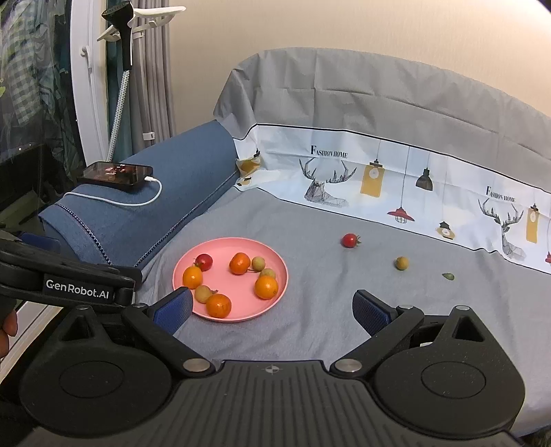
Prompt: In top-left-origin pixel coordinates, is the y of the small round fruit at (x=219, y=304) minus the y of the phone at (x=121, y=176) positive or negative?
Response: positive

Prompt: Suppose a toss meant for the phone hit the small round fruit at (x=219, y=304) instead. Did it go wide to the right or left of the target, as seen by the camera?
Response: right

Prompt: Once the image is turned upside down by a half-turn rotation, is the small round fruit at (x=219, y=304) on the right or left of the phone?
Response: left

